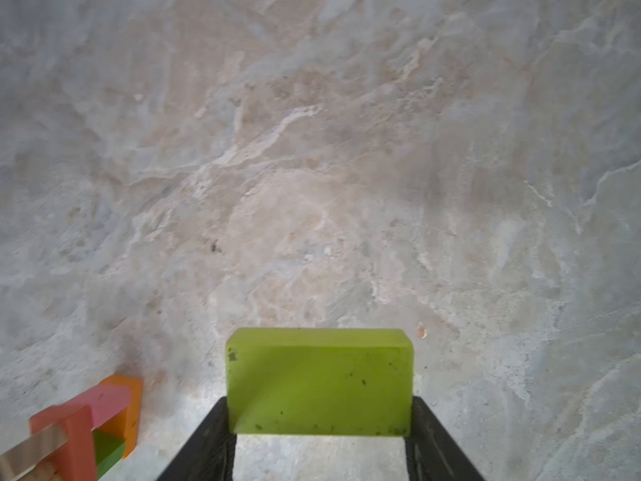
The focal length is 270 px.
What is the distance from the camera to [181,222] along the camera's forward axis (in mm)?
224

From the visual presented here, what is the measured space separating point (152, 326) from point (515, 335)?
0.960ft

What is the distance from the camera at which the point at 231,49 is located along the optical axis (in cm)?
22.3

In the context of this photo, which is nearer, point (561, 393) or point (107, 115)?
point (561, 393)

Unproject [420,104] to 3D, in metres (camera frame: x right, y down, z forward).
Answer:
(0.075, -0.094, 0.209)

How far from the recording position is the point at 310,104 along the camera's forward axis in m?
0.217

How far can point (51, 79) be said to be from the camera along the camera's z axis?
0.773 ft

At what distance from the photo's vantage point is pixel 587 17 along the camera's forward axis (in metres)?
0.200

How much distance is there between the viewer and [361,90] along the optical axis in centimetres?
21.3

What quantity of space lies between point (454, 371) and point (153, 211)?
272 millimetres

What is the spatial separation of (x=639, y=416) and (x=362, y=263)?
23.0cm

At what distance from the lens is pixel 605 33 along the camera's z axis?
19.9cm

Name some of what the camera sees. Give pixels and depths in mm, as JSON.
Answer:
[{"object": "lime block", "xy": [319, 381], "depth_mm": 83}, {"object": "tower", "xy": [86, 419], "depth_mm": 175}]

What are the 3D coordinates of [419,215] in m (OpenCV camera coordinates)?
(0.075, -0.017, 0.208)

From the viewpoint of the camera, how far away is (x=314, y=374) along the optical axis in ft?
0.271

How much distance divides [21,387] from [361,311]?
313 mm

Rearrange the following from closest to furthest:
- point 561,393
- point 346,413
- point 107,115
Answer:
1. point 346,413
2. point 561,393
3. point 107,115

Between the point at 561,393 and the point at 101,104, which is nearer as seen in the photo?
the point at 561,393
